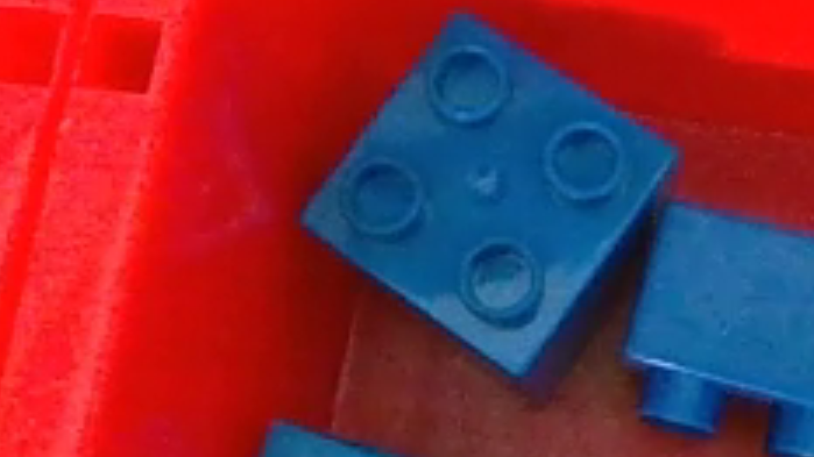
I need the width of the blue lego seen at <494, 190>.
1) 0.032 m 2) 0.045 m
1)
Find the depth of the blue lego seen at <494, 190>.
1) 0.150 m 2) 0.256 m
1)
